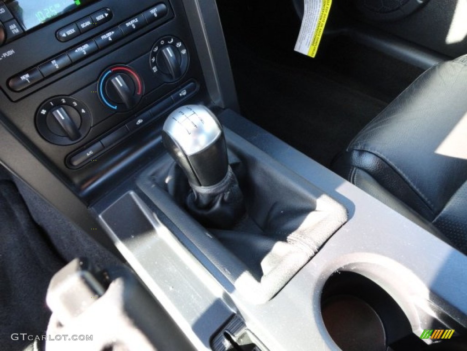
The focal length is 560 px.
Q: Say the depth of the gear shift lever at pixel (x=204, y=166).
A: 19.6 inches
